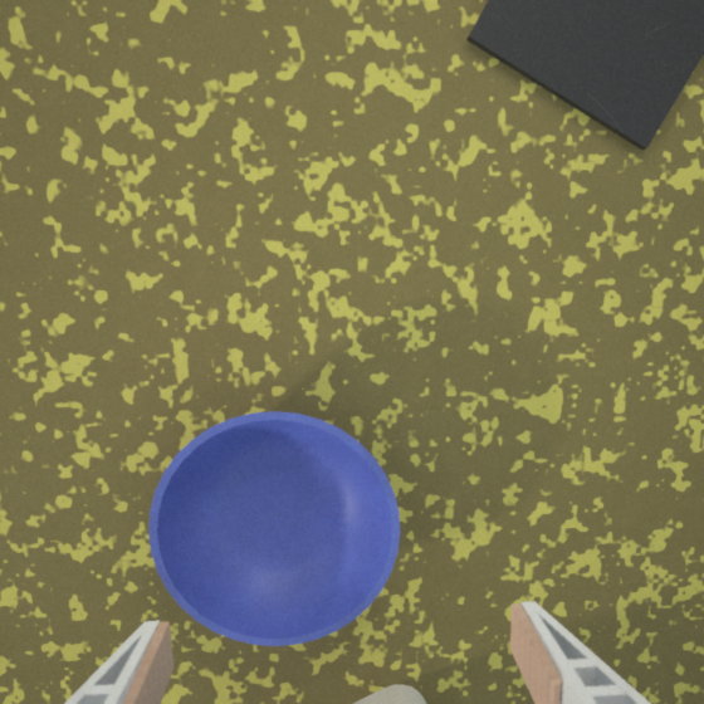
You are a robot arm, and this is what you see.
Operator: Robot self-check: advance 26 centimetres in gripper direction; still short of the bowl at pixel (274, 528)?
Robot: nope
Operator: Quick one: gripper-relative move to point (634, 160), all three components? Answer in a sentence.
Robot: In the end effector's own frame, reaching point (634, 160) takes a move of 11.5 centimetres right, 10.7 centimetres up and 12.4 centimetres forward.
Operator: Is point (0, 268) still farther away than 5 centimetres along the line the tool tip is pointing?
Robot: yep
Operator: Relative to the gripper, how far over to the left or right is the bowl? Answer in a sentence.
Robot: The arm's lateral step to align the jaws with the bowl is 2.5 centimetres left.
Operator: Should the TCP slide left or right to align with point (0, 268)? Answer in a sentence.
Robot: Point (0, 268) lies to the gripper's left.
